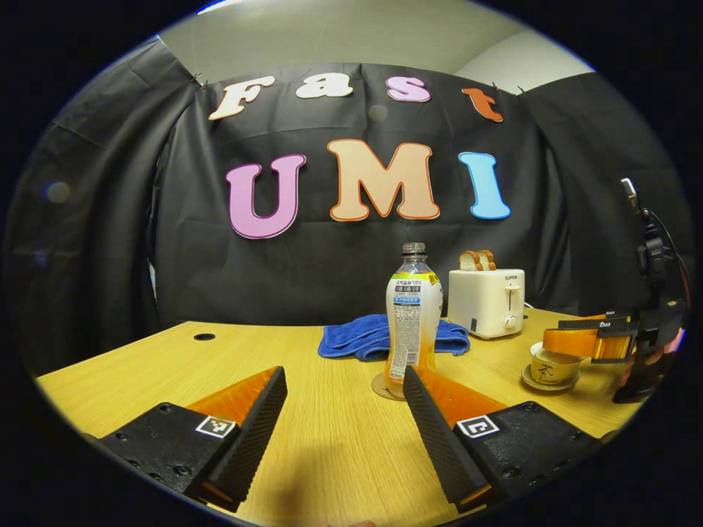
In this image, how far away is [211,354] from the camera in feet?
1.247

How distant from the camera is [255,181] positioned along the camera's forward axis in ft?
2.671

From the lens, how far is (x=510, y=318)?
0.436 metres

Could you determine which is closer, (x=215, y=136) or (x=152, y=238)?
(x=152, y=238)

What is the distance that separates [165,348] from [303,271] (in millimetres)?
544

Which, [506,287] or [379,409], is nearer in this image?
[379,409]

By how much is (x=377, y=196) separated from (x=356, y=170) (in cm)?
13.6

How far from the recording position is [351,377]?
327 mm

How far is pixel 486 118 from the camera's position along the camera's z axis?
796 mm

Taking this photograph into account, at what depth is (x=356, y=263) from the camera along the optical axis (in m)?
0.816

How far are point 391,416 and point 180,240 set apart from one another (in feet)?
3.063

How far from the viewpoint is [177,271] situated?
0.730 meters

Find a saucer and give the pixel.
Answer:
(549, 389)

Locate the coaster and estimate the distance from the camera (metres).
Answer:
(381, 388), 0.284 metres

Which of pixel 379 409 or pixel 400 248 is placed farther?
pixel 400 248

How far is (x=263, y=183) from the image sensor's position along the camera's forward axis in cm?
81.2

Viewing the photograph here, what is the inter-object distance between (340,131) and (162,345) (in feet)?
3.216

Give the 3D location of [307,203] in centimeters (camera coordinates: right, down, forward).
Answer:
(-15.8, -24.6, 80.4)

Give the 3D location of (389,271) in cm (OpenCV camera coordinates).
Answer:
(13.3, 3.1, 82.1)
